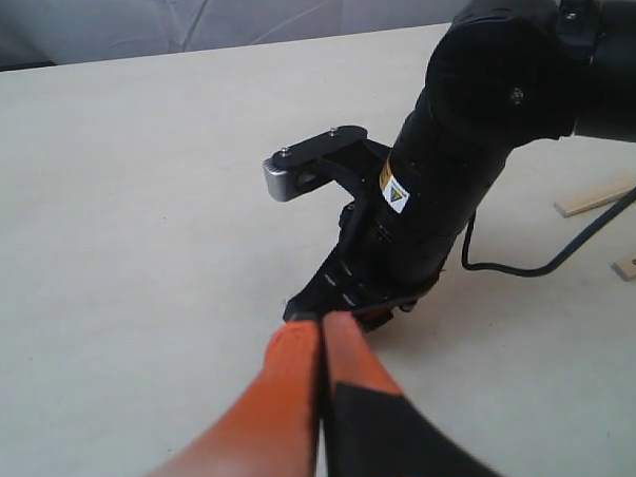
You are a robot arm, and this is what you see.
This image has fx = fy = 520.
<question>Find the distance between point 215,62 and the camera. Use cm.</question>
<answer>62.6</answer>
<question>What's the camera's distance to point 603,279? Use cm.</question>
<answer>46.5</answer>
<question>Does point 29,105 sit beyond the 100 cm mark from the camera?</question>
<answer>No.</answer>
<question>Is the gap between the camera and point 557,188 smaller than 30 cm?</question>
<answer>No.</answer>
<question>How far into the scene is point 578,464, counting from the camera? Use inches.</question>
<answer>14.4</answer>
